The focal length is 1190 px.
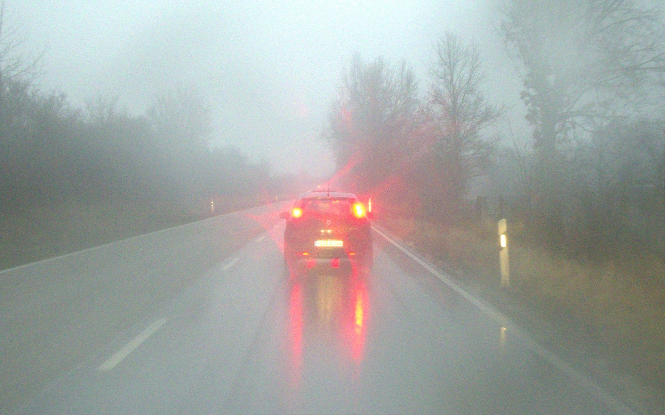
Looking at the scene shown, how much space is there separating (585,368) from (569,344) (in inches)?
71.5

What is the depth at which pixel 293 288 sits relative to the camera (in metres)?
21.2

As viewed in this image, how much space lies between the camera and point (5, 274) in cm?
2111

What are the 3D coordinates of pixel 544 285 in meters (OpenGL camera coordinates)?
(3.31, -1.26, -18.37)

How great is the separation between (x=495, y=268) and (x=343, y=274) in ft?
11.7

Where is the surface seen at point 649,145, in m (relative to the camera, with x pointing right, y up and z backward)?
(6.45, 1.15, -23.94)

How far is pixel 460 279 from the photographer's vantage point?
18623 millimetres

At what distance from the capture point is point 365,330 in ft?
69.8

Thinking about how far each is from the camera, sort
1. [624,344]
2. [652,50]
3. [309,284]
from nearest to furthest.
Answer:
[624,344], [309,284], [652,50]

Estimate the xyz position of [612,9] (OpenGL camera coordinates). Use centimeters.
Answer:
(671, 459, -2820)

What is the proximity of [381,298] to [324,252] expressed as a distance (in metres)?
1.31

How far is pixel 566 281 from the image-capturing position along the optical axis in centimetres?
1746

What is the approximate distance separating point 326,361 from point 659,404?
41.1ft

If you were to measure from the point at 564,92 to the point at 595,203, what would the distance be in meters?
2.79

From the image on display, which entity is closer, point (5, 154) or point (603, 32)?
point (603, 32)

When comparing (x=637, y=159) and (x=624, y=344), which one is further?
(x=637, y=159)

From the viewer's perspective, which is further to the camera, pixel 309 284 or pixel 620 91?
pixel 620 91

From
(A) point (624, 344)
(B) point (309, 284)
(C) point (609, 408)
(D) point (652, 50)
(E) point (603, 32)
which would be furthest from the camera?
(E) point (603, 32)

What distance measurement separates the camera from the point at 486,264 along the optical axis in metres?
18.5

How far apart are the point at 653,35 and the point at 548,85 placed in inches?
106

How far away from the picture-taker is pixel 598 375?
32.9ft

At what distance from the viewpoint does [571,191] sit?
93.8 feet

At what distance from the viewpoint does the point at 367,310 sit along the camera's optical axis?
21.1 m
